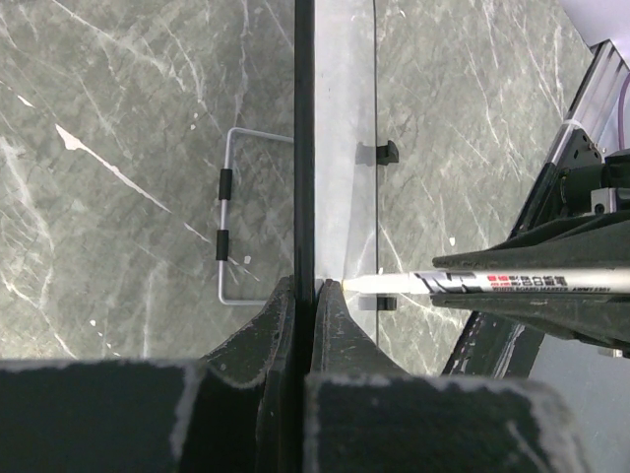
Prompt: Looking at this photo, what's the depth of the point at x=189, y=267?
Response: 354 millimetres

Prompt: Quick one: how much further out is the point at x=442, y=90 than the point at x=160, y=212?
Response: 148 millimetres

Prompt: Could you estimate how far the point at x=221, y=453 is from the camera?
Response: 50 millimetres

